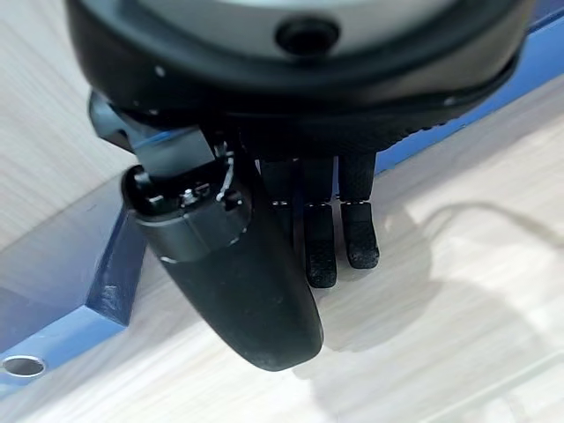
farther object (pixel [244, 255] | pixel [127, 365]) ... Pixel [127, 365].
proximity winner pixel [491, 346] vs pixel [247, 260] ... Pixel [247, 260].
point-to-point distance pixel [306, 72]–pixel [127, 365] ... 21.2 cm.
